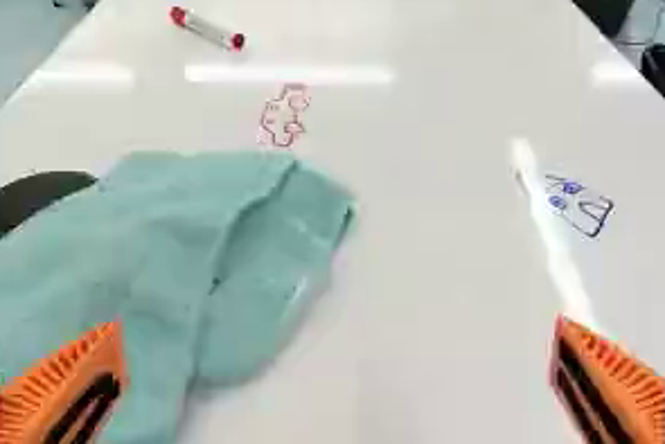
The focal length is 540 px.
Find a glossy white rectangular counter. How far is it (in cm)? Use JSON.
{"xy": [427, 375], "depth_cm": 26.8}
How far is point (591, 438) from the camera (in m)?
0.15
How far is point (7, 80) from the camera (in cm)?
218.3
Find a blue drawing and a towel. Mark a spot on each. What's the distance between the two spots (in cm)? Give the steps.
Blue drawing: at (578, 203), depth ~ 37.4 cm
Towel: at (145, 273), depth ~ 27.1 cm
Gap in the image plane ~ 26.7 cm
Depth gap = 37.4 - 27.1 = 10.3 cm
Distance = sqrt(gap in the image plane**2 + depth gap**2) = sqrt(26.7**2 + 10.3**2) = 28.6 cm
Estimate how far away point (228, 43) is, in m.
0.57
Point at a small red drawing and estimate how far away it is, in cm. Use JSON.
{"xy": [282, 118], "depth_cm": 46.0}
